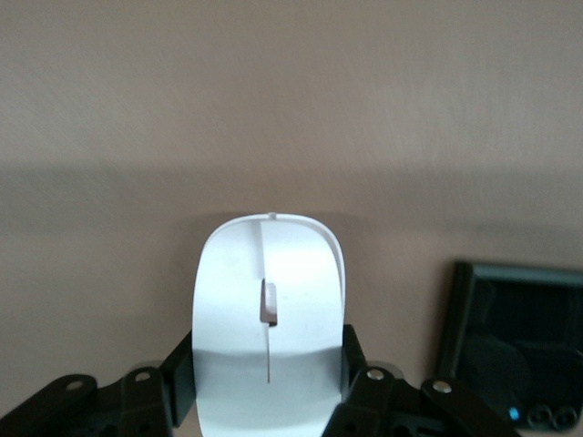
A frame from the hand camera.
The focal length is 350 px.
How far is the spot at pixel (147, 247) located from the mouse at (270, 328)? Tell me briefly.
2.8 inches
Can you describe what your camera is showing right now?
A white computer mouse sits between the black jaws of my gripper, with a plain beige-grey surface behind it and a dark object with a small blue light at the right.
For my depth test, please say which of the mouse at (270, 328) and the spot at pixel (352, 109) is the farther object. Answer in a sentence.
The spot at pixel (352, 109), it's more distant.
How far away from the viewer does the spot at pixel (118, 292) sit? Tell me briefly.
Roughly 6.4 inches from the viewpoint.
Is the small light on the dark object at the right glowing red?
No, that small light is blue.
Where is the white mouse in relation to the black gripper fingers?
The mouse is between the two black gripper fingers.
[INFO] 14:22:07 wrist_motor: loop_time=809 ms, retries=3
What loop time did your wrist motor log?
809 ms
